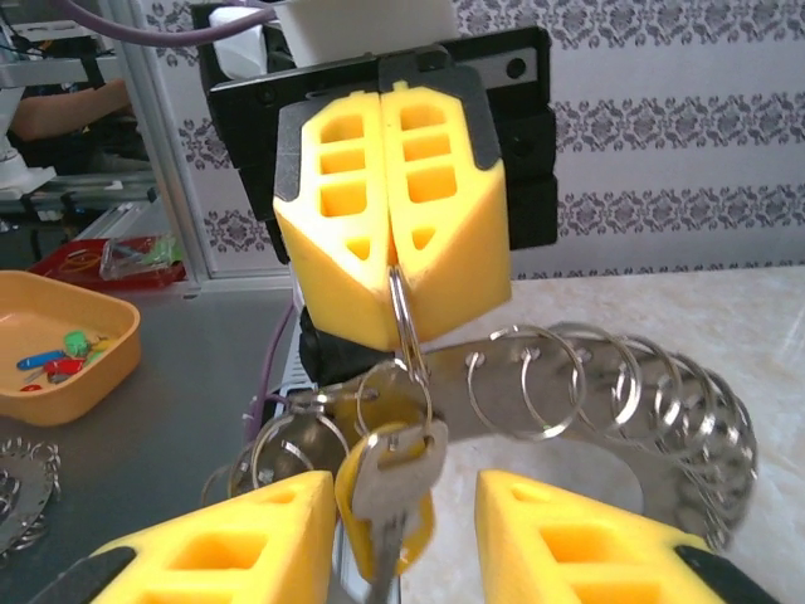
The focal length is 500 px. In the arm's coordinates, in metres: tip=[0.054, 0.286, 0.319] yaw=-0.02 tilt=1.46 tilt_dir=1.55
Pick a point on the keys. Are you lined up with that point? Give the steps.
Keys: at (393, 486)
Going straight down, the gripper lands at: (408, 553)
Error right in the picture ≈ -0.003 m
Error up in the picture ≈ 0.007 m
Picture right, in the arm's axes = (cos(yaw), sin(yaw)) = (cos(-0.02), sin(-0.02)) = (1.000, -0.020)
Picture up, in the arm's axes = (-sin(yaw), cos(yaw)) = (0.020, 1.000)
Move = error right * picture right + error up * picture up = -0.003 * (1.000, -0.020) + 0.007 * (0.020, 1.000) = (-0.003, 0.007) m
Target = tip + move = (0.054, 0.286) + (-0.003, 0.007) = (0.051, 0.293) m
Distance to move = sqrt((-0.003)^2 + 0.007^2) = 0.008 m
Lined up (within 0.02 m)? 0.008 < 0.02, so yes
